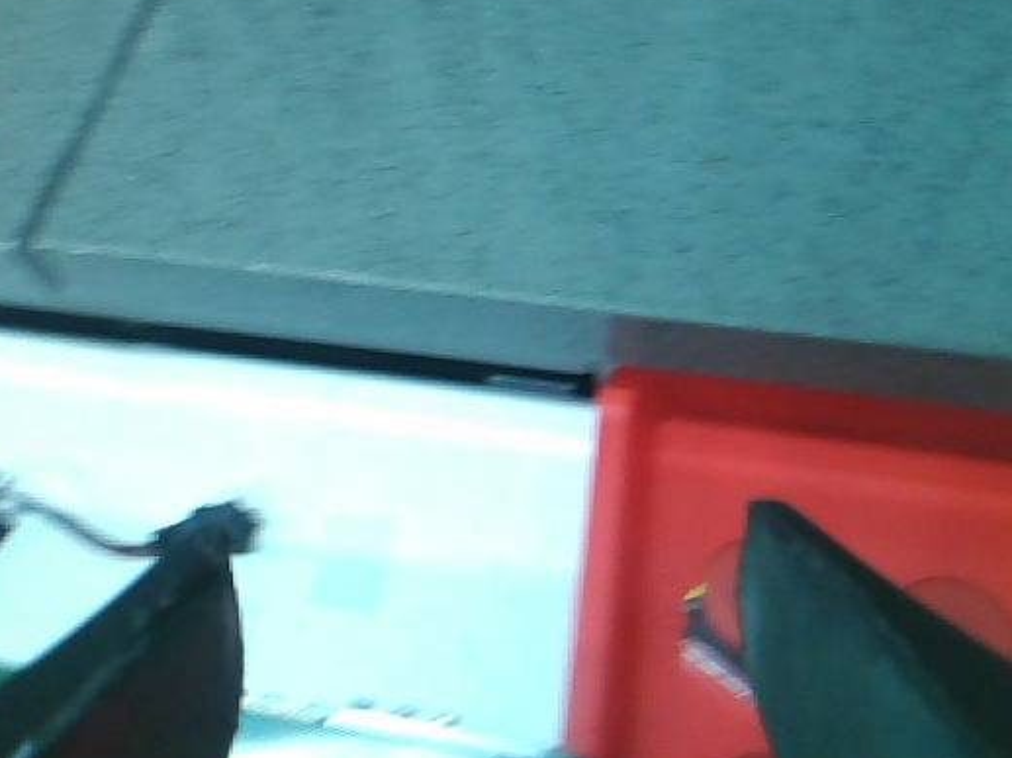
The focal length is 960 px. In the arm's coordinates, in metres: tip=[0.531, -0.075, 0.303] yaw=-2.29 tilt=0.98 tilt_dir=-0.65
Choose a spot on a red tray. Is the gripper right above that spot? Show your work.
Red tray: pixel (989, 502)
Going straight down, the gripper lands: below the image
Offset right in the image ~ 0.171 m
Offset up in the image ~ 0.125 m
Image right, in the arm's axes = (cos(yaw), sin(yaw)) = (cos(-2.29), sin(-2.29)) = (-0.659, -0.752)
Image up, in the arm's axes = (-sin(yaw), cos(yaw)) = (0.752, -0.659)
Move = offset right * image right + offset up * image up = 0.171 * (-0.659, -0.752) + 0.125 * (0.752, -0.659) = (-0.019, -0.211) m
Goal = tip + move = (0.531, -0.075) + (-0.019, -0.211) = (0.512, -0.286) m
Distance to move = sqrt((-0.019)**2 + (-0.211)**2) = 0.212 m
Lined up (within 0.02 m)? 0.212 >= 0.02, so no
